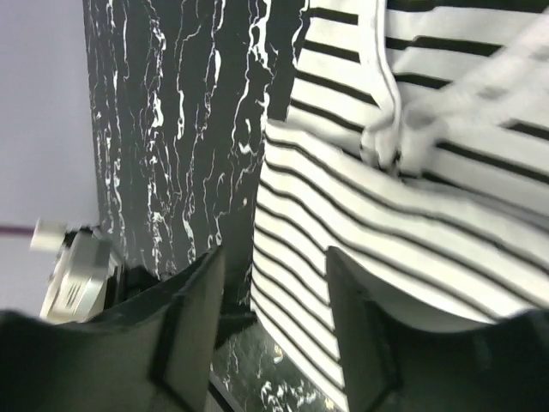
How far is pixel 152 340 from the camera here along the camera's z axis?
0.06 metres

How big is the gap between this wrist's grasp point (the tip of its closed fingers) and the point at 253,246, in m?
0.17

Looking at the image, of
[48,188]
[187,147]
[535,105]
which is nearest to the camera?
[535,105]

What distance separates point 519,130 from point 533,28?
41mm

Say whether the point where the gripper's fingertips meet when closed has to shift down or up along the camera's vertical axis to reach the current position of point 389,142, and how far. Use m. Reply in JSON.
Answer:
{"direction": "up", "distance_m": 0.058}

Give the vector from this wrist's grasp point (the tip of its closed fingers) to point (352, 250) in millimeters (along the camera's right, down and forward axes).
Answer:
(51, 8, 76)

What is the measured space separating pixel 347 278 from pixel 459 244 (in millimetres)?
106

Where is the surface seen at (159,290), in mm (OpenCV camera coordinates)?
(-33, 23, 95)

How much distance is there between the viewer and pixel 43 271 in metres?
0.69

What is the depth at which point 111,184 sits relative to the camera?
0.56 m

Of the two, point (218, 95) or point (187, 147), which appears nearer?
point (218, 95)

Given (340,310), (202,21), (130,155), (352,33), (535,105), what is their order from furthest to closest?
(130,155)
(202,21)
(352,33)
(535,105)
(340,310)

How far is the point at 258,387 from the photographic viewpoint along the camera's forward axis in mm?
360

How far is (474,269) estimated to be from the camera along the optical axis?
0.18 meters

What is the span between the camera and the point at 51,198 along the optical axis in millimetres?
622

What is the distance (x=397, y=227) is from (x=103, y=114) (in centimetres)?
49.5

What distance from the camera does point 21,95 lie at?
521 mm

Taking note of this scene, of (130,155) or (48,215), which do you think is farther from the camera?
(48,215)

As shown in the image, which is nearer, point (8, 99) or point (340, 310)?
point (340, 310)

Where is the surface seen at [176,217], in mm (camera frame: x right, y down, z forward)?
(-125, 10, 413)

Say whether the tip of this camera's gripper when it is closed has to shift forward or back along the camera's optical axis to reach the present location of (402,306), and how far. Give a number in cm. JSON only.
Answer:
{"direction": "back", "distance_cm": 6.9}

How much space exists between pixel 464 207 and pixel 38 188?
68.2 cm

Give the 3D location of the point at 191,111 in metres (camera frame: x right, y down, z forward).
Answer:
(-0.087, -0.099, 0.338)

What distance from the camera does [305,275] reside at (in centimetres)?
27.0

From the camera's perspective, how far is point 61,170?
0.61 metres

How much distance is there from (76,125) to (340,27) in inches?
21.86

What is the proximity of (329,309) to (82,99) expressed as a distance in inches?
21.91
